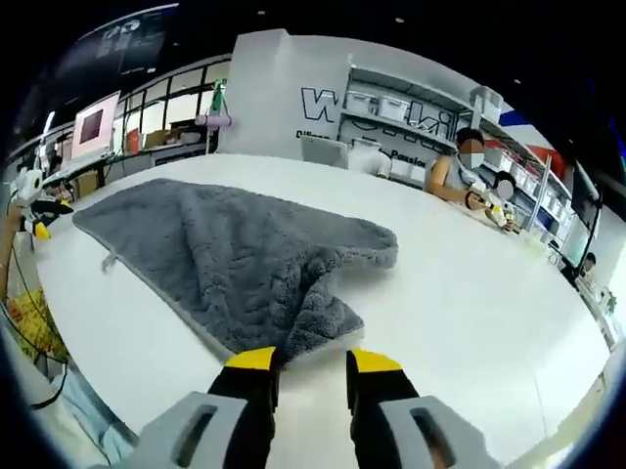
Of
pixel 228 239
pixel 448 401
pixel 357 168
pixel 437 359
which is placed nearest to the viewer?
pixel 448 401

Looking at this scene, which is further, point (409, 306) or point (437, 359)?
point (409, 306)

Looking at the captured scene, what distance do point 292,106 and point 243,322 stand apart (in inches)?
113.53

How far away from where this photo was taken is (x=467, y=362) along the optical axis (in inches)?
5.53

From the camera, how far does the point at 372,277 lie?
24.3 cm

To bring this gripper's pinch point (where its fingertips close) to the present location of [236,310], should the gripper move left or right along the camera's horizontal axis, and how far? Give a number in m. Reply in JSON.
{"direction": "left", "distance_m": 0.077}

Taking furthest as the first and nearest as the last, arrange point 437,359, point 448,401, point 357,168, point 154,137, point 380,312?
point 154,137 → point 357,168 → point 380,312 → point 437,359 → point 448,401

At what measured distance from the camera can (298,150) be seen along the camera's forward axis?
2.56m

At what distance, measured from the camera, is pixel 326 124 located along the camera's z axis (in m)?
2.33

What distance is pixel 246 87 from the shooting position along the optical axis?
2.00 meters

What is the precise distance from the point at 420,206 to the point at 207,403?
734 millimetres

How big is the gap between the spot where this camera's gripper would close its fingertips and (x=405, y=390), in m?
0.07

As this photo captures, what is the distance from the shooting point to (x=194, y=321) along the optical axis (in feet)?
0.48

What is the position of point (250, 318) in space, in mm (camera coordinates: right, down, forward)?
(-51, 54, 155)

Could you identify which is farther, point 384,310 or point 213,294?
point 384,310

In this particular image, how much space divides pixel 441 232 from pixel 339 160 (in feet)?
3.04

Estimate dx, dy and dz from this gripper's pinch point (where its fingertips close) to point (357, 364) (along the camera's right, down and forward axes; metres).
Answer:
(0.009, -0.003, -0.044)

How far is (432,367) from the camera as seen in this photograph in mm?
139

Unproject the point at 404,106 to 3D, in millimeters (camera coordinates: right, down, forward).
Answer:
(895, -1440, 1509)

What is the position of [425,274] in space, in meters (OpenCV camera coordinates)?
(0.165, 0.033, 0.271)

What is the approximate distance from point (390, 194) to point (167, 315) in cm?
72.8

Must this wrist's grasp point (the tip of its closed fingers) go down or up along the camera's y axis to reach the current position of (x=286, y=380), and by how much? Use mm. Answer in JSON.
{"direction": "down", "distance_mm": 36}

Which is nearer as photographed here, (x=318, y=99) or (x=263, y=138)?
(x=318, y=99)

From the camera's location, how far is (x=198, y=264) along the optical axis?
19.4cm

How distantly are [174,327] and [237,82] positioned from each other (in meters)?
3.13

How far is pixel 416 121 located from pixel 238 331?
2992 millimetres

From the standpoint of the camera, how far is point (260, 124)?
2331 mm
